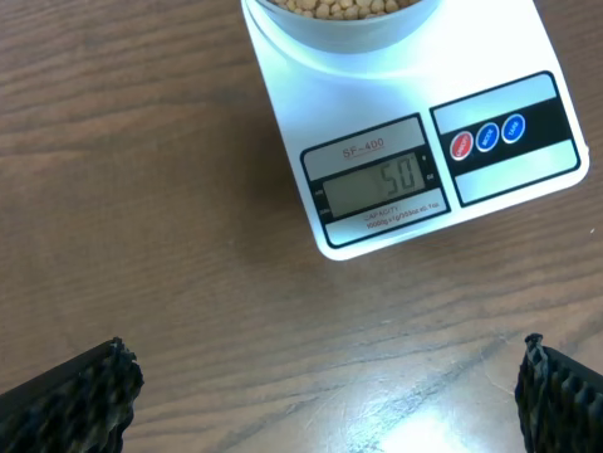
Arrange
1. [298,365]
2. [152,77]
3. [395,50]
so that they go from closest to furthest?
1. [395,50]
2. [298,365]
3. [152,77]

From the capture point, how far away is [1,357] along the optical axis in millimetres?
252

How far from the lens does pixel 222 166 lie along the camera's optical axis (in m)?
0.247

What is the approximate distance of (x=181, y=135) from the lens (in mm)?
253

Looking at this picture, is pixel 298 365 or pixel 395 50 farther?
pixel 298 365

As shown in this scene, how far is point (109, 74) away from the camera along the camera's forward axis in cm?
26.4

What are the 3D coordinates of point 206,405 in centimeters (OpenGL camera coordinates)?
(-5.3, -10.1, -23.2)

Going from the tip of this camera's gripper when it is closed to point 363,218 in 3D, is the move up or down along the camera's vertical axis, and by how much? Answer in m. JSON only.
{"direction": "up", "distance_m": 0.038}

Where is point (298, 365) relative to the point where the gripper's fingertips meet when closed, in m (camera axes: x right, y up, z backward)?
(-0.007, -0.043, -0.133)

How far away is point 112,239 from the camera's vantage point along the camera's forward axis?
0.825 feet

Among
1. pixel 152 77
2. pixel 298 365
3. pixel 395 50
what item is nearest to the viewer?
pixel 395 50

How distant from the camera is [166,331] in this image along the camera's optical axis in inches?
9.46

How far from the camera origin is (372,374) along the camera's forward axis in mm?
222

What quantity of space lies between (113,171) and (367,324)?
0.177m

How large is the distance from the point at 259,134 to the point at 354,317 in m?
0.121

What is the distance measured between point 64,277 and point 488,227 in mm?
250

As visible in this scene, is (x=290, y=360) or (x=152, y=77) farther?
(x=152, y=77)

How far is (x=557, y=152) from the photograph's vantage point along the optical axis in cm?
20.5

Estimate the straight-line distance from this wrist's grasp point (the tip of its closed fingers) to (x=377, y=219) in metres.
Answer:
0.130

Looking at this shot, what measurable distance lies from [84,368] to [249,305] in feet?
0.502

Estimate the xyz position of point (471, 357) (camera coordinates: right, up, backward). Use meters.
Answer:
(0.093, -0.072, -0.215)

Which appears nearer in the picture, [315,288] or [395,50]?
[395,50]

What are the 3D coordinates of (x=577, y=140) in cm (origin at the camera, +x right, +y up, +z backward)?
(14.5, 4.5, -20.3)

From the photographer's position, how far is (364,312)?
8.90 inches

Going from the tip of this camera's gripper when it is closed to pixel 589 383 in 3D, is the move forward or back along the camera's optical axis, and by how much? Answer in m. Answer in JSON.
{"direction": "back", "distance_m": 0.023}

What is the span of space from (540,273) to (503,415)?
0.260ft

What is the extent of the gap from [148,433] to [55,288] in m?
0.102
